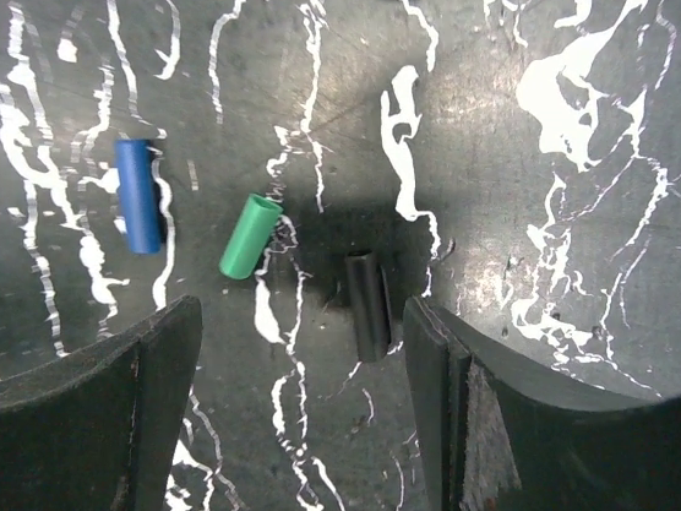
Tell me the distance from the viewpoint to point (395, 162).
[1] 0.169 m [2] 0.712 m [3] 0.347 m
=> [1] 0.169 m
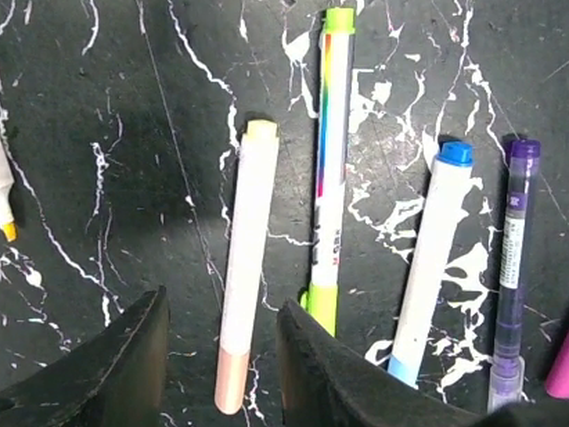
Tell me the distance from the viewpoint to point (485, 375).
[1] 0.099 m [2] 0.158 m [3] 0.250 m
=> [3] 0.250 m
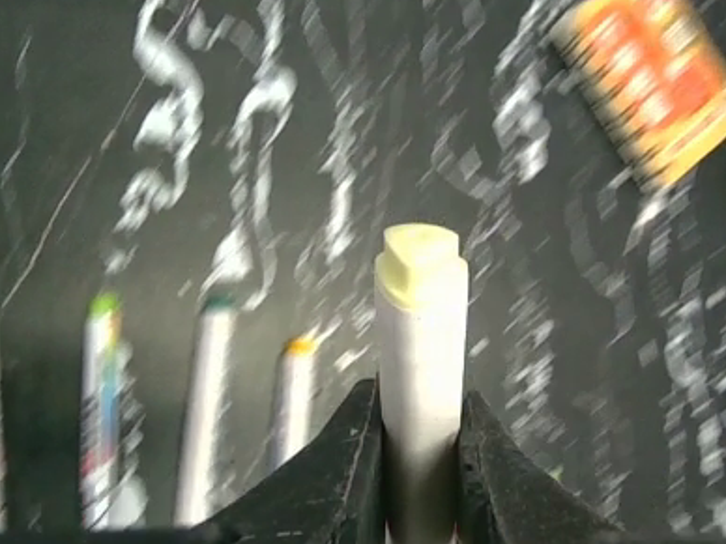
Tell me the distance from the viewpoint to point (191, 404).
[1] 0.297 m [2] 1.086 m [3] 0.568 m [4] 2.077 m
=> [1] 0.297 m
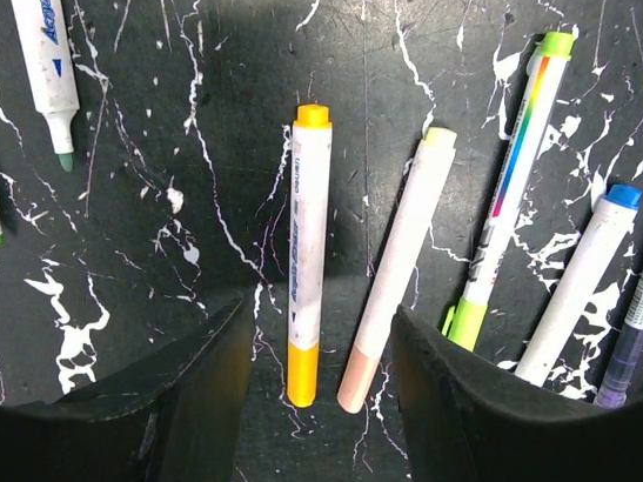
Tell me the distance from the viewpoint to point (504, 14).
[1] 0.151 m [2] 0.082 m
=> [1] 0.151 m
